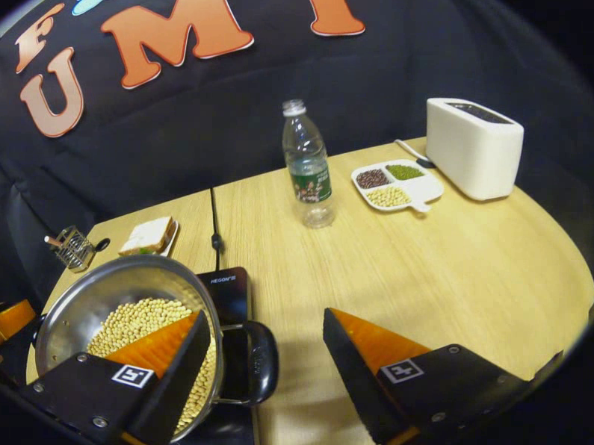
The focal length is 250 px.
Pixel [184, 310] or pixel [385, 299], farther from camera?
Pixel [385, 299].
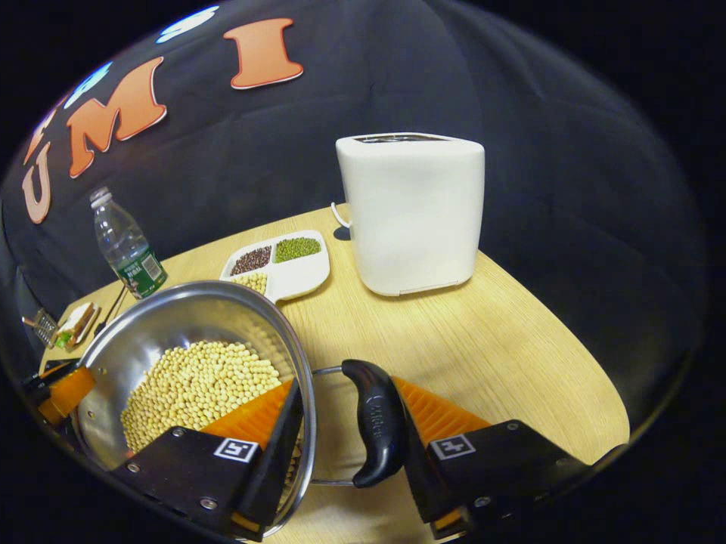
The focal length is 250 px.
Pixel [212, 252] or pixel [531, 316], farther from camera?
Pixel [212, 252].
